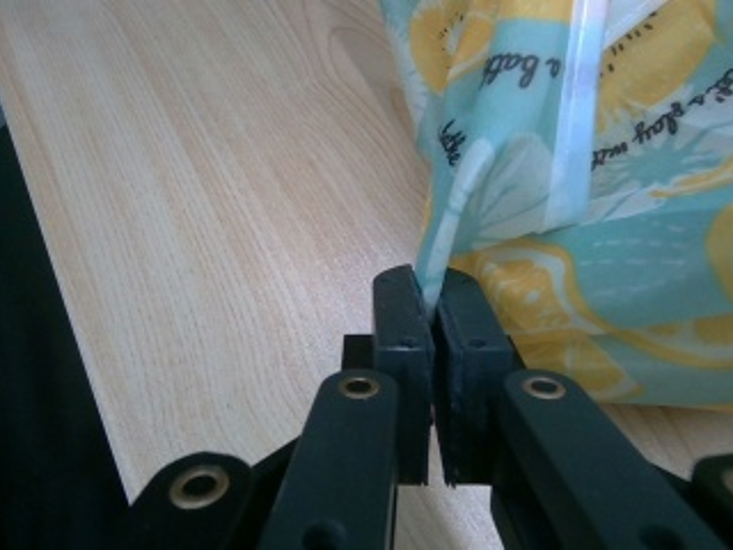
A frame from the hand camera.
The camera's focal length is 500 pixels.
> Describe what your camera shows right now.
Your black gripper is closed on the edge of a teal and yellow fruit-patterned bag. The bag is on a light wood-grain surface, and there is a dark area beyond the surface's edge on the left.
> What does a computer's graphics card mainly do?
It processes and renders images so they can be shown on a display.
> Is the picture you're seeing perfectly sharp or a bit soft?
A bit soft and grainy.
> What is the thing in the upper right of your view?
It looks like a soft plastic bag or pouch printed with yellow fruit and dark handwriting-style lettering.
> Depth estimate for the wooden table seen at x=211, y=195, please. [centimetres] Round it. Reply in plain English.
Depth: 17 cm.
